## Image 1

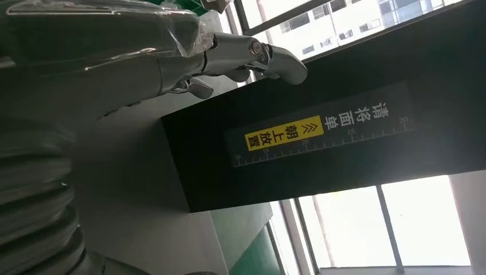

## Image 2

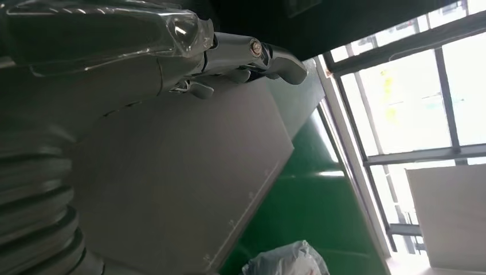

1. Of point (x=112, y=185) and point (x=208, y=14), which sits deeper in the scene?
point (x=208, y=14)
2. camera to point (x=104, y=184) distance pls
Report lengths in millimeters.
181
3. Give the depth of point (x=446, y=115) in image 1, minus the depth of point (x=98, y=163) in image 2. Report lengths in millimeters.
28
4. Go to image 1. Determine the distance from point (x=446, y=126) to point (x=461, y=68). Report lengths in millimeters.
48
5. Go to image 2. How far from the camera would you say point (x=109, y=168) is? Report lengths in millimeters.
187
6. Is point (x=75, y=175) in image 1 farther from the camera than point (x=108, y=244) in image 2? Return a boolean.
true
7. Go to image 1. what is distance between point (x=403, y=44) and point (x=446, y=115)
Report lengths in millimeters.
72
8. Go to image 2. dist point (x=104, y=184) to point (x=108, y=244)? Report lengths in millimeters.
42
